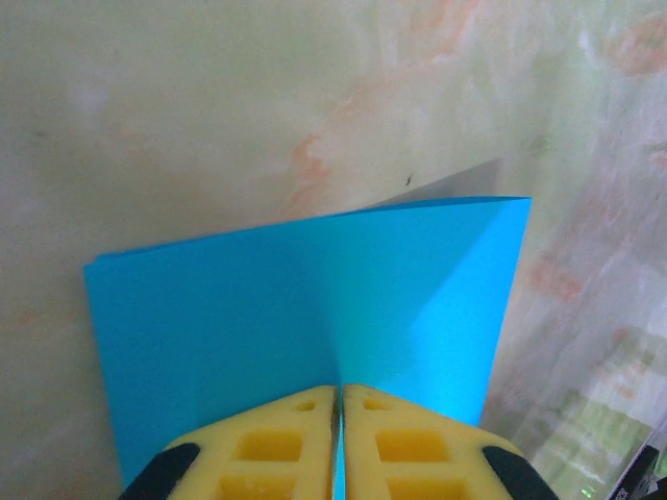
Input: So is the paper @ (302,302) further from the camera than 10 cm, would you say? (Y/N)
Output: N
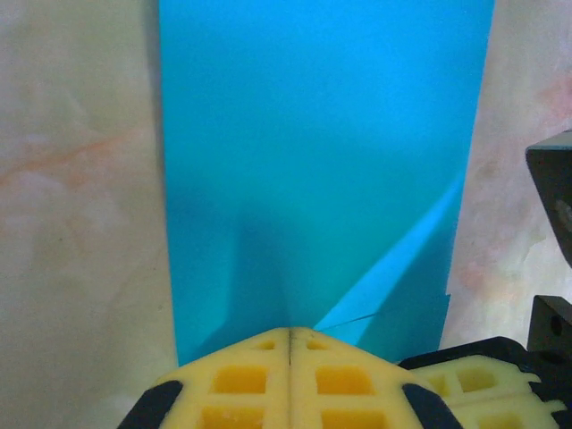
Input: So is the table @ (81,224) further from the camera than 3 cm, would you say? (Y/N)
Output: Y
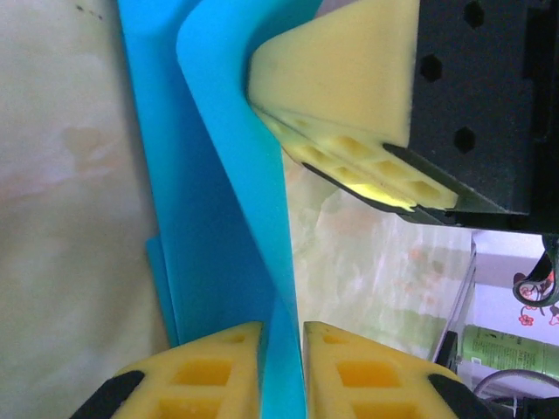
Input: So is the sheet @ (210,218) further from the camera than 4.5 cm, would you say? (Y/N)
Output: Y
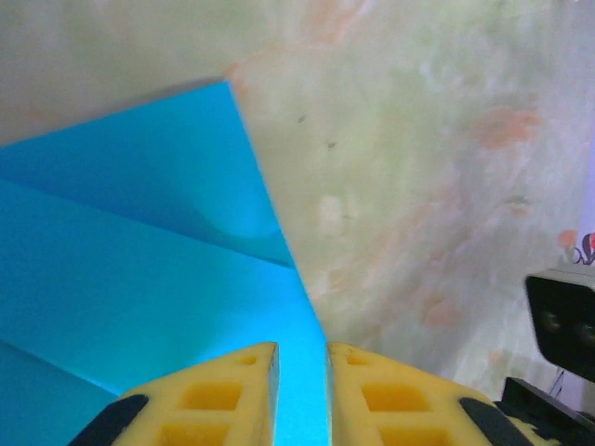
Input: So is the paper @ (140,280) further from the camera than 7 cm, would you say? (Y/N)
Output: Y
